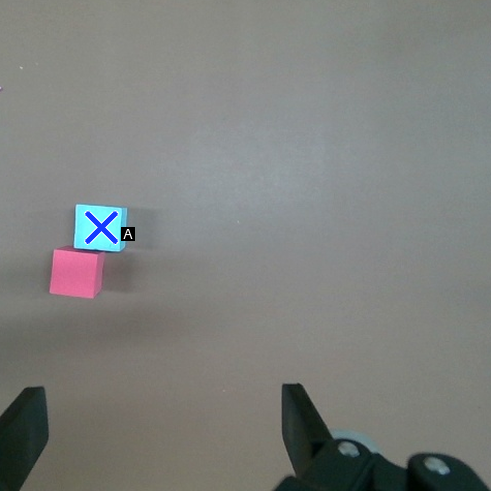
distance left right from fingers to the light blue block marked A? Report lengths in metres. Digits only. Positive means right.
-0.104

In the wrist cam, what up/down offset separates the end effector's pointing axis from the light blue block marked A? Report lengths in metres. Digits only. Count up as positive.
+0.039

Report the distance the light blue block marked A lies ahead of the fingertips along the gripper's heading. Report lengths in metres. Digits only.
0.373

